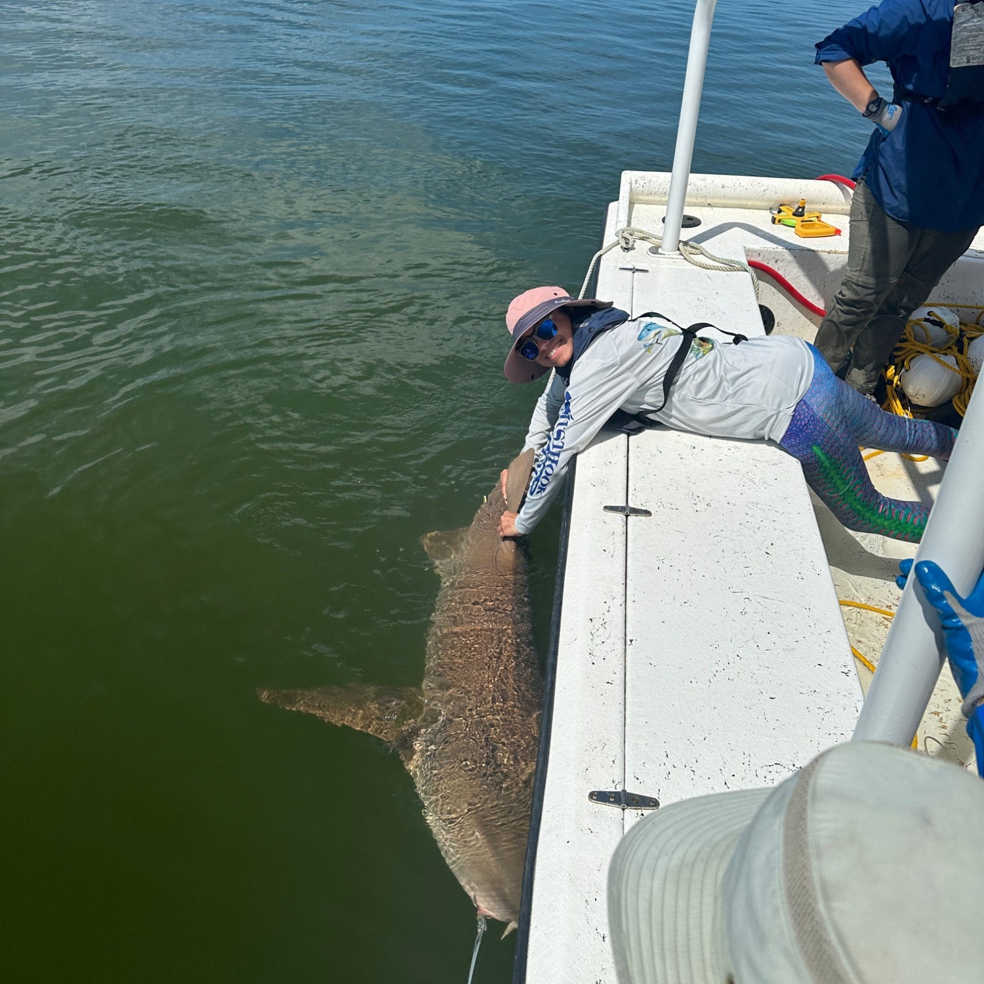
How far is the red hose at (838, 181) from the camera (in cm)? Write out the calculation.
Edges: (816, 177), (854, 188)
True span ~ 29.1 cm
Span in pixels = sqrt((854 - 816)**2 + (188 - 177)**2) = 40 px
Focal length ~ 780 px
Distance = focal length * true span / span in pixels = 780 * 29.1 / 40 = 567.5 cm
